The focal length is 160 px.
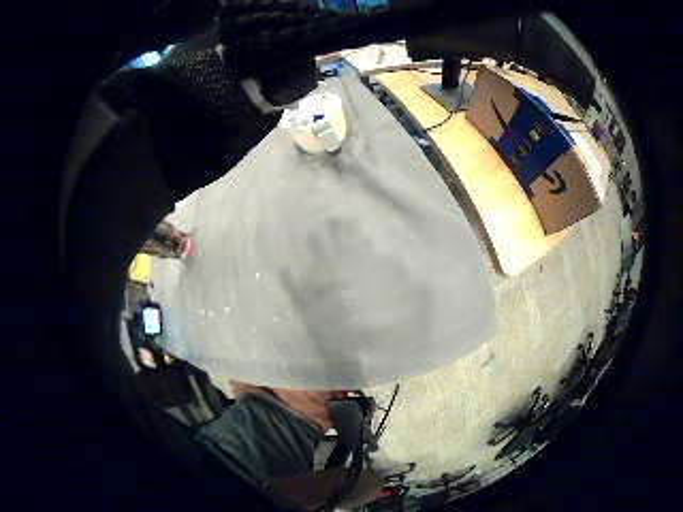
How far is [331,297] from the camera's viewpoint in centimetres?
25.8

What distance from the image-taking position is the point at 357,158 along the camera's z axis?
0.325 meters

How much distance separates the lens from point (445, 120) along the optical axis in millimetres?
345

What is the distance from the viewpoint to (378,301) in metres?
0.241

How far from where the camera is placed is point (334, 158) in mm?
341

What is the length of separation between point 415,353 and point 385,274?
0.135 m

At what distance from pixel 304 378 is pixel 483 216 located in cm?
45.6

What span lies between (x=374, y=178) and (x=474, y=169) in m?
0.244

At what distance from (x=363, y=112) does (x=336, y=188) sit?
0.246 m

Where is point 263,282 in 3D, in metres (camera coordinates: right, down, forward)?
(-0.158, 0.096, 0.293)

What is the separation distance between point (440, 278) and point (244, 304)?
36.8cm

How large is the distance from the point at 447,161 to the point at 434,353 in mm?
388

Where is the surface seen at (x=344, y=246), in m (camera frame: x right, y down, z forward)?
(0.000, 0.022, 0.279)

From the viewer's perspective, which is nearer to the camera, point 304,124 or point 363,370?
point 363,370

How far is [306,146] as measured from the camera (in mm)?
339

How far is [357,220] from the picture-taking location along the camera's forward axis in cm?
28.8

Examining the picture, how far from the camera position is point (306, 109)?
11.15 inches

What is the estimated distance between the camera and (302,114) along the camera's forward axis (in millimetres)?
283

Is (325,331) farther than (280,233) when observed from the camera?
No

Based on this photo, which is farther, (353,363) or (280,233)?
(280,233)

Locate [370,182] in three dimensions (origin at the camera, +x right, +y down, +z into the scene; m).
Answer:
(0.048, -0.097, 0.303)
